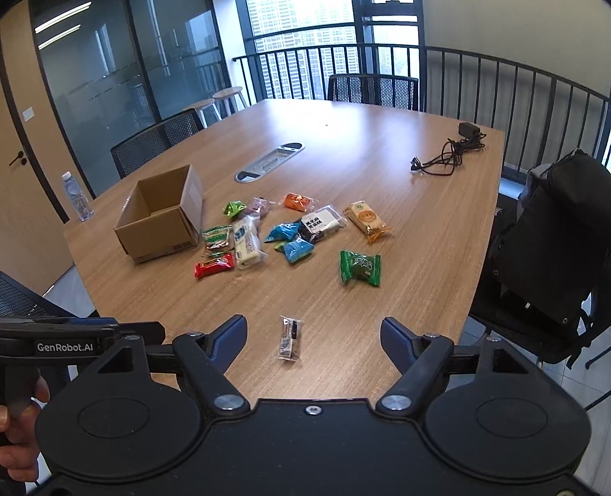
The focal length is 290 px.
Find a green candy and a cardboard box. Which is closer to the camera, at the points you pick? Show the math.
Green candy: pixel (357, 266), depth: about 41.8 cm
Cardboard box: pixel (160, 221), depth: about 47.8 cm
Compare the depths: 41.8 < 47.8
Answer: green candy
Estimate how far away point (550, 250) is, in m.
0.473
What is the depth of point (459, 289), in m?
0.395
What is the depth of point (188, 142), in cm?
105.8
